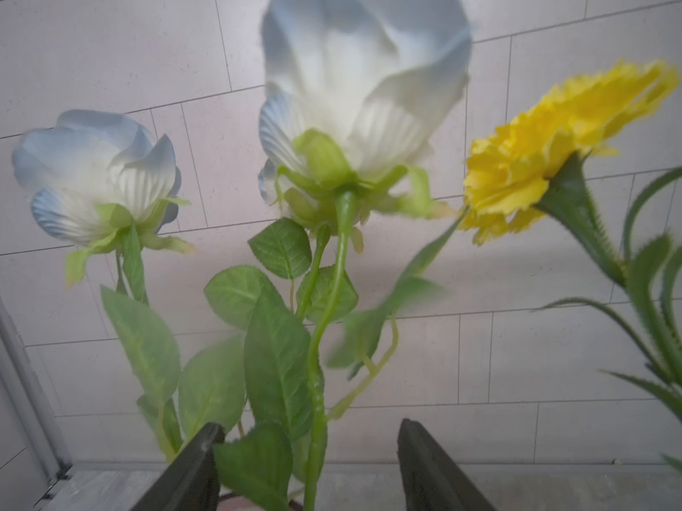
Q: Is the gap between the camera and the spot at pixel (590, 31) smaller than 20 cm? Yes or no?
A: no
Q: I need to know: is the spot at pixel (65, 455) over 20 cm from the camera? Yes or no?
A: yes
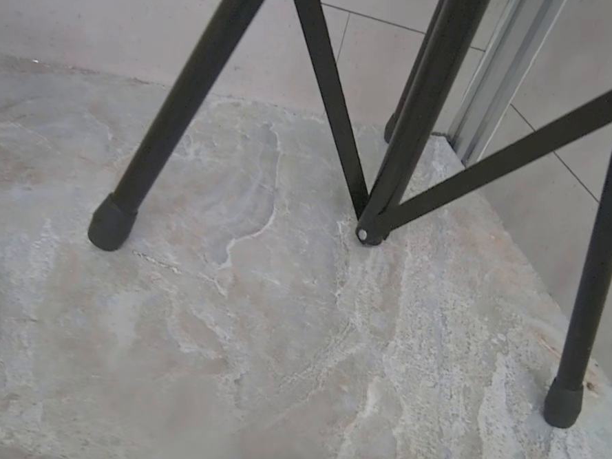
Q: Is the gap between the camera and the spot at pixel (96, 400) smaller than 43 cm? Yes or no?
A: yes
Q: I need to know: is the spot at pixel (38, 387) over 9 cm from the camera? Yes or no?
A: yes
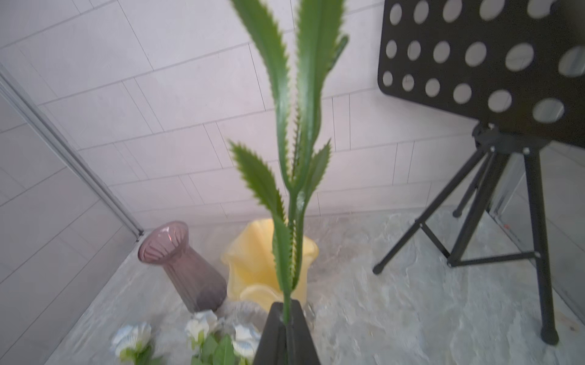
Q: Is the gap between the camera and the spot at pixel (132, 183) smaller than 100 cm? Yes or no?
A: yes
Q: I need to know: is the spot at pixel (285, 307) over 3.8 cm from the camera? Yes or no?
A: yes
